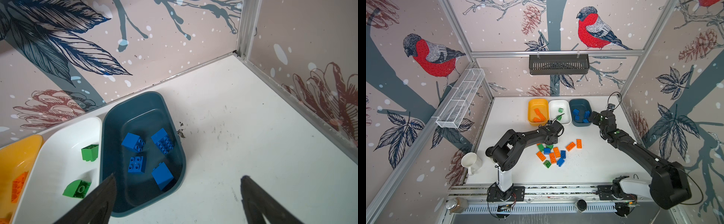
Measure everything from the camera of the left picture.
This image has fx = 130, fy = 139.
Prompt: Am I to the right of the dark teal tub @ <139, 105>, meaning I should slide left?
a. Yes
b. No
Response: a

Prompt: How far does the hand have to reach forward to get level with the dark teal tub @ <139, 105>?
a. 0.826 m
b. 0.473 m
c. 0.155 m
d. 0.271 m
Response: d

